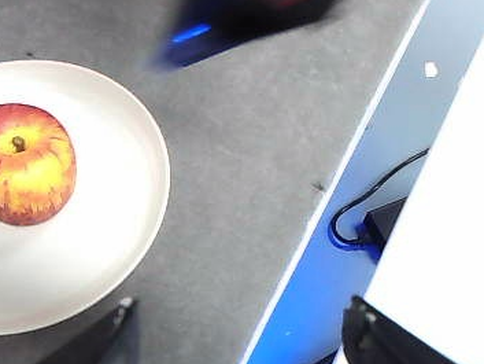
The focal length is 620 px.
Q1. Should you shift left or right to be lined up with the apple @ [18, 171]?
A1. Left

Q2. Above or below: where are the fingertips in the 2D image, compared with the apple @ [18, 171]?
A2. Below

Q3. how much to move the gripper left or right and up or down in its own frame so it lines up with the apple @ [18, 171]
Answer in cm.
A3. 13.8 cm to the left, 5.0 cm down

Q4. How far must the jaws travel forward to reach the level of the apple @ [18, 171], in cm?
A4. About 24.9 cm

